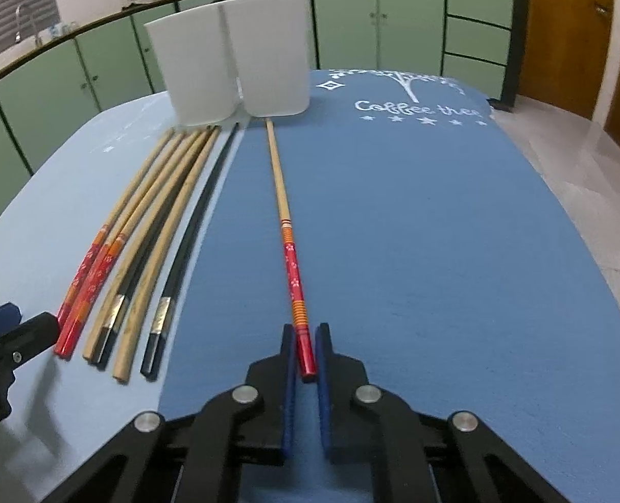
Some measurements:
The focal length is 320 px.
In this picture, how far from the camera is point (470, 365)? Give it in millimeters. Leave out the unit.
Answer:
112
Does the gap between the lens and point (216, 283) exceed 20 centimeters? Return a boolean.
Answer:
False
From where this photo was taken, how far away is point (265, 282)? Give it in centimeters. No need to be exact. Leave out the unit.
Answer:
15
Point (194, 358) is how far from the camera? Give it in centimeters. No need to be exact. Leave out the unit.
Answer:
12
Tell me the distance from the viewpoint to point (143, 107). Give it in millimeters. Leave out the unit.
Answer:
367
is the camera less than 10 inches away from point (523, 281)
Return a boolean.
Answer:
True
